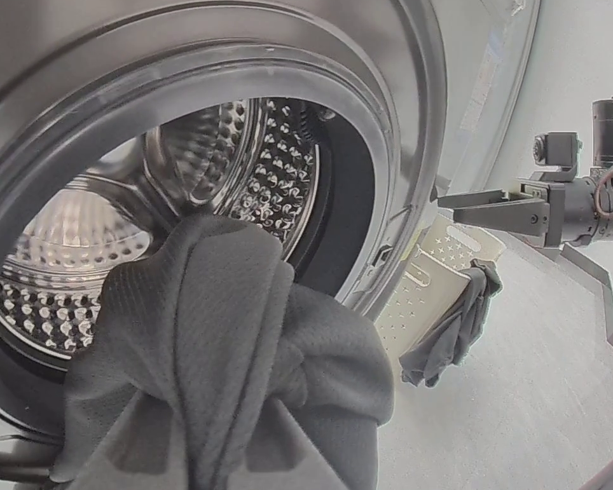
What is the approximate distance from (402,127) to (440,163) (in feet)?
0.36

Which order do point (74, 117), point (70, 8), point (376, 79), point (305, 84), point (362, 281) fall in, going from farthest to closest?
point (362, 281), point (376, 79), point (305, 84), point (74, 117), point (70, 8)

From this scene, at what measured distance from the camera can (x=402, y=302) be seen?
2.468 feet

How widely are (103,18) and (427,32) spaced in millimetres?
199

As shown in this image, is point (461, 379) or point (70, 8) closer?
point (70, 8)

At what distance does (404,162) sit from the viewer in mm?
276

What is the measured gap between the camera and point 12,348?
176mm

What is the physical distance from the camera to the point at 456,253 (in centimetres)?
101.0

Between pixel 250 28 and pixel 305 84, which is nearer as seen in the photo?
pixel 250 28

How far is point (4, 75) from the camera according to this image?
5.9 cm

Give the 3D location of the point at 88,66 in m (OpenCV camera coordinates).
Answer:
(-0.066, -0.055, 0.077)

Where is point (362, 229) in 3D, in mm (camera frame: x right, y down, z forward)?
(48, -13, 295)

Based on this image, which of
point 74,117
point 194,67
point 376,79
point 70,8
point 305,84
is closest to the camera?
point 70,8

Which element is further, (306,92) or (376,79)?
(376,79)

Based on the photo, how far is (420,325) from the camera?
0.74m

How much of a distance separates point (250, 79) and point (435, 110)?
192 millimetres

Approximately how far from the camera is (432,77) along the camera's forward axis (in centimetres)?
22.7

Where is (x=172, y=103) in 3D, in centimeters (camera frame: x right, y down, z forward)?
(-4.6, -5.0, 10.4)

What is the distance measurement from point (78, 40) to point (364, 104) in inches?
6.19

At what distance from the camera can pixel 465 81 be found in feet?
0.90

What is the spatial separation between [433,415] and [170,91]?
0.94 metres

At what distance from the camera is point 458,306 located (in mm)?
689

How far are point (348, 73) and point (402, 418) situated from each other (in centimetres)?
81.7
